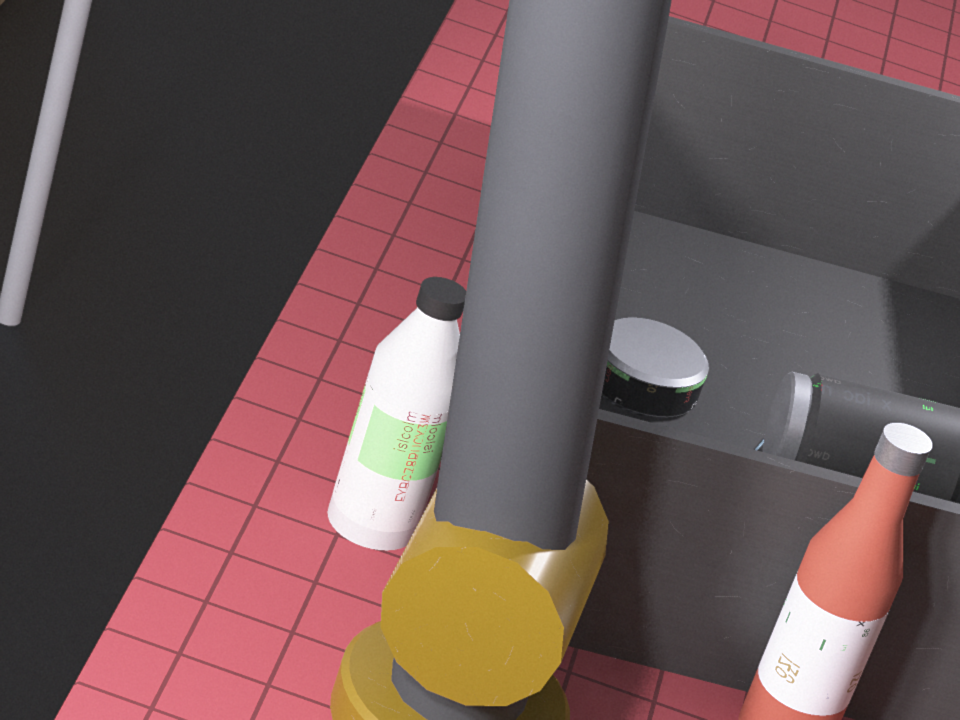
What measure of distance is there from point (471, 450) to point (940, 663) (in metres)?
0.40

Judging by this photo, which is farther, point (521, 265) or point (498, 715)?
point (498, 715)

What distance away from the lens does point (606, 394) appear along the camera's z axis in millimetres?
2121

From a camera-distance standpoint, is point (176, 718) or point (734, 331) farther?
point (734, 331)

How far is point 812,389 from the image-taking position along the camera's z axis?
2.05 meters

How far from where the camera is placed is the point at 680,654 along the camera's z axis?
1.87 meters

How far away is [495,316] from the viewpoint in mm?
1588

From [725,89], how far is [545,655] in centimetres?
77.6

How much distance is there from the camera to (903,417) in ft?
6.71

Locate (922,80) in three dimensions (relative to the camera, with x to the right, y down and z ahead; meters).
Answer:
(0.412, -0.260, 2.749)

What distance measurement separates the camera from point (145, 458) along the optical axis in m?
3.22

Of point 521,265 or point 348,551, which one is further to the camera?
point 348,551

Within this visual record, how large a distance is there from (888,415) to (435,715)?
47.9cm

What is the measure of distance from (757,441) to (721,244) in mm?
279

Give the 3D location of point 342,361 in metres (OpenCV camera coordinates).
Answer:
(-0.097, 0.001, 2.082)

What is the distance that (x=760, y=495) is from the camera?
180.7 centimetres

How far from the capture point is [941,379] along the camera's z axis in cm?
228.4
